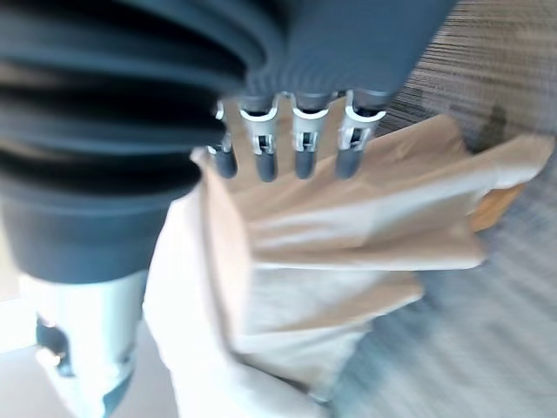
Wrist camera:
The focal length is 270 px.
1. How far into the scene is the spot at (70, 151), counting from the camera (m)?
Roughly 0.062 m from the viewpoint.
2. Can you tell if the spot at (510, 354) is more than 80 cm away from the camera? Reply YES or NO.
NO.
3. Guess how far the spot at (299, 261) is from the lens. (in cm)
Depth: 33.0 cm.
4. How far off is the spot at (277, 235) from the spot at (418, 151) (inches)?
It comes to 8.3 in.
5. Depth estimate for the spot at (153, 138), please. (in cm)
Maybe 6.3 cm.
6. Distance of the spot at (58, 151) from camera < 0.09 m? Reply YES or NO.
YES.
